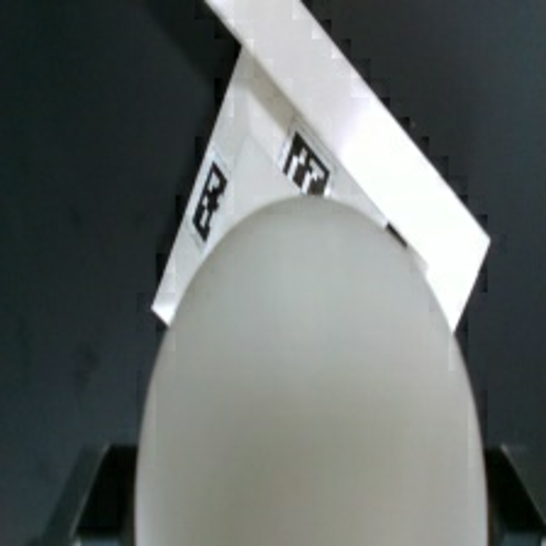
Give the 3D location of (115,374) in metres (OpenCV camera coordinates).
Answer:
(-0.087, 0.032, 0.208)

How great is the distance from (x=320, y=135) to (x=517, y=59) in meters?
0.11

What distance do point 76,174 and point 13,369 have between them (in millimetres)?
71

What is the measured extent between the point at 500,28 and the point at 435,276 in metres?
0.08

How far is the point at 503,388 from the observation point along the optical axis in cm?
21.2

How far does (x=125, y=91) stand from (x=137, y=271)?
0.169 feet

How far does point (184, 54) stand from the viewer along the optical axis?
0.621 feet

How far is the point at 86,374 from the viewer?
0.21 metres

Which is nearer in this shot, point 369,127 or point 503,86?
point 369,127

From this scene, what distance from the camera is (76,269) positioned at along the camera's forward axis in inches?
7.91

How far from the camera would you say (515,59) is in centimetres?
19.2

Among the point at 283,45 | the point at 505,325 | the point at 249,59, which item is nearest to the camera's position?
the point at 283,45

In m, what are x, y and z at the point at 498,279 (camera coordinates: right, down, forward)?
(0.117, 0.003, 0.205)

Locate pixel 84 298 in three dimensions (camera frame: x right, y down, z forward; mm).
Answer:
(-101, 9, 203)

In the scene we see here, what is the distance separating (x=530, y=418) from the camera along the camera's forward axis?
215 mm

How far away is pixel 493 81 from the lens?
193 millimetres

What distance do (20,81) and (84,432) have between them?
0.11 meters

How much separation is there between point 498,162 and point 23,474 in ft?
0.89

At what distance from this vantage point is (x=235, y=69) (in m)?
0.18

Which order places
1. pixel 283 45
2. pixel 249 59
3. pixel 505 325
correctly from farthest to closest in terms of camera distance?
1. pixel 505 325
2. pixel 249 59
3. pixel 283 45

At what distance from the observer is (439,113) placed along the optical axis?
195 millimetres

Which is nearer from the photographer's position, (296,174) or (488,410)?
(296,174)

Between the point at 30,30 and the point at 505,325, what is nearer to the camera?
the point at 30,30
